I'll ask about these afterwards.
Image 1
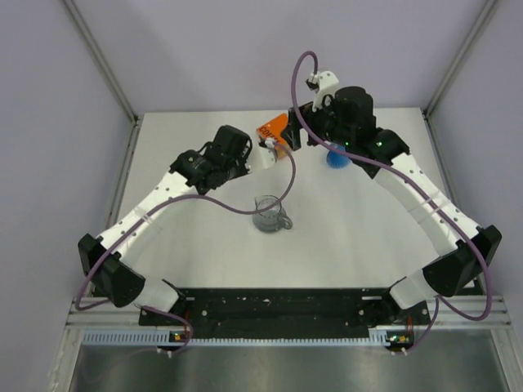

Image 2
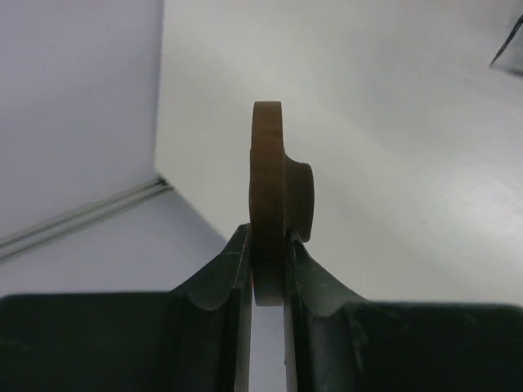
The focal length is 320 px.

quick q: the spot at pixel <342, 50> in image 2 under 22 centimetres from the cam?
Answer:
No.
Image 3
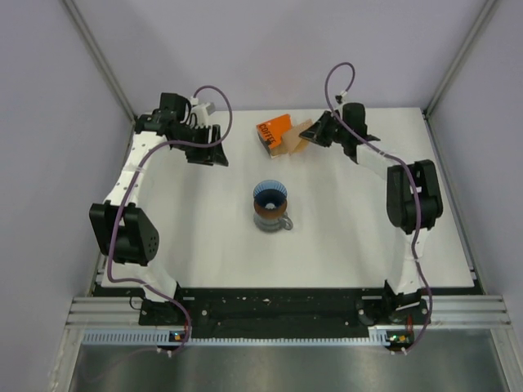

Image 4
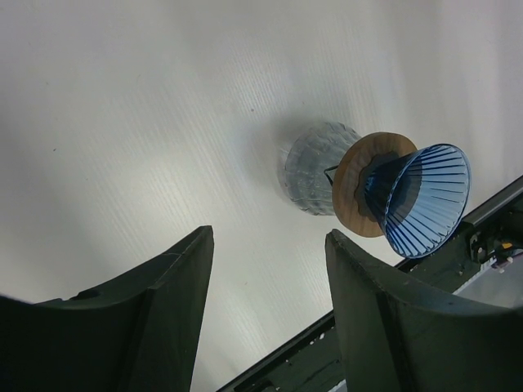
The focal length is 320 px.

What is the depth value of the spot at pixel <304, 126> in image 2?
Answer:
40.1 centimetres.
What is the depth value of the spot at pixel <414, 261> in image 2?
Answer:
37.1 centimetres.
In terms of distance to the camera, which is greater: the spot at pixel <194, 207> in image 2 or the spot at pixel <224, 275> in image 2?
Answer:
The spot at pixel <194, 207> in image 2.
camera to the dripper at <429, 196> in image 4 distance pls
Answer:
29.1 centimetres.
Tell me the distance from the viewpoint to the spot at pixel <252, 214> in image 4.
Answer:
36.7 centimetres.
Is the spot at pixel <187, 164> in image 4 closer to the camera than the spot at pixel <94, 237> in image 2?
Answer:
Yes.
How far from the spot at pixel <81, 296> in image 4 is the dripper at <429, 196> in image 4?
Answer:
29.1 centimetres.
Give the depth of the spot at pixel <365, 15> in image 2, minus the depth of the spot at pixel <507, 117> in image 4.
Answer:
-21.2 centimetres.
